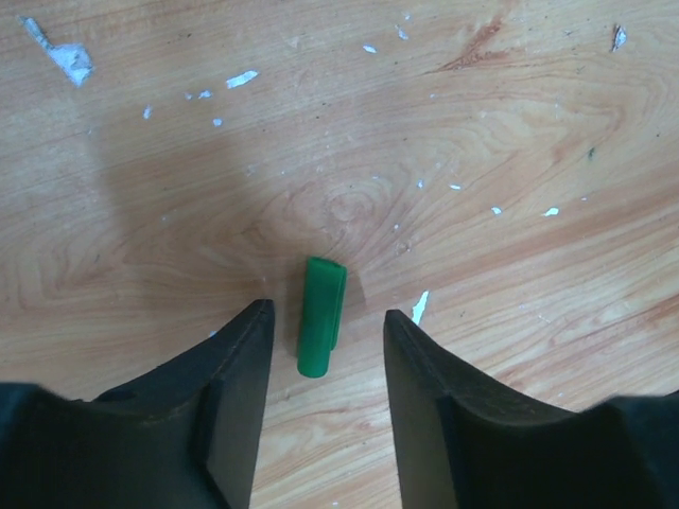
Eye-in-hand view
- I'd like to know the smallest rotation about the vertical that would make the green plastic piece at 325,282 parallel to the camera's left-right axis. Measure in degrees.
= 83
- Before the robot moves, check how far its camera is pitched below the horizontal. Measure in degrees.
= 61
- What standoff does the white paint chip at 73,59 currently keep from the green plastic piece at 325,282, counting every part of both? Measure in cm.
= 7.8
